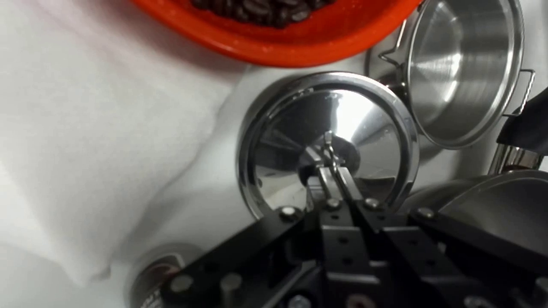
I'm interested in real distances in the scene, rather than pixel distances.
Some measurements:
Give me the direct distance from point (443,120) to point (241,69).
Approx. 15.0 centimeters
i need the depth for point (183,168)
Approx. 15.2 centimeters
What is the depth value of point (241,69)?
Approx. 15.2 centimeters
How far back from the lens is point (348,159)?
Approx. 17.6 centimeters
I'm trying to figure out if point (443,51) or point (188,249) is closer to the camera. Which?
Point (188,249)
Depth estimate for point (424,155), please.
Approx. 23.1 centimeters
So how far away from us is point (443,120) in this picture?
Approx. 21.8 centimeters
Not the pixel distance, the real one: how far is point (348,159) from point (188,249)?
Approx. 9.7 centimeters
